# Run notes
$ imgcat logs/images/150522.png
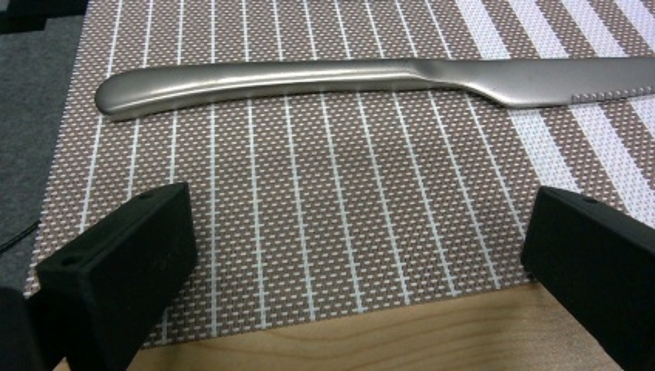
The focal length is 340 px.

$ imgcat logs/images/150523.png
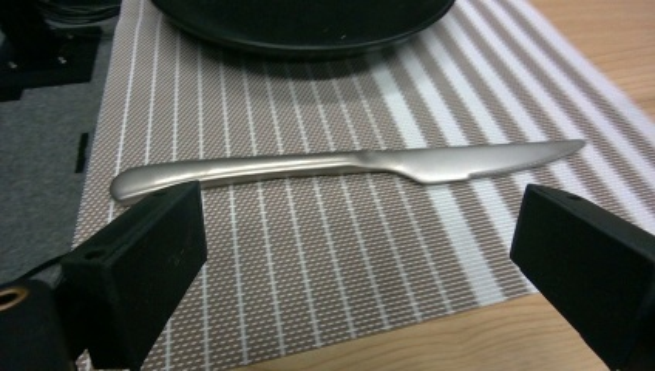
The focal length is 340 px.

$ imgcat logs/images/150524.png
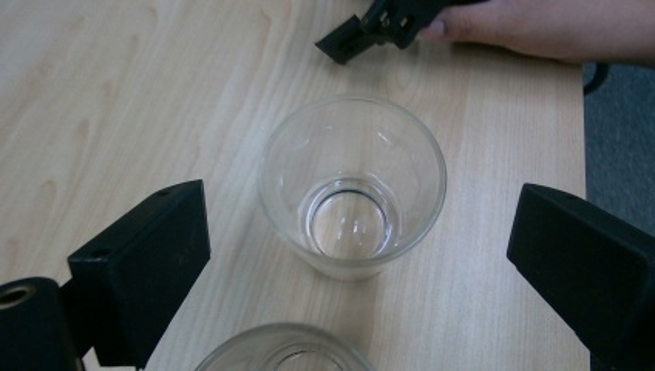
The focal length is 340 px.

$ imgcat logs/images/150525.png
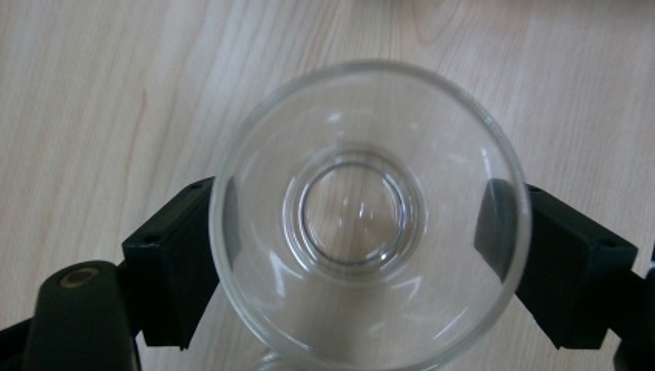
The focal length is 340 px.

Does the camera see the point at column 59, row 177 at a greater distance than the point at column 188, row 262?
yes
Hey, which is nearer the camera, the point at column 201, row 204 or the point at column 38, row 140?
the point at column 201, row 204
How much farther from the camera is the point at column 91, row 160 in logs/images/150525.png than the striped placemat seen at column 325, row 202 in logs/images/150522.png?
66 millimeters
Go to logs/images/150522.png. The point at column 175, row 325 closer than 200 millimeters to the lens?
yes
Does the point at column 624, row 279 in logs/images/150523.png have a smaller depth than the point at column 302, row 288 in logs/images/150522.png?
yes
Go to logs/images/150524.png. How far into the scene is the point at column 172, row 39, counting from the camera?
~276 millimeters
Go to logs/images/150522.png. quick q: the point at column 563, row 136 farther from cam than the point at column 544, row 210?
yes
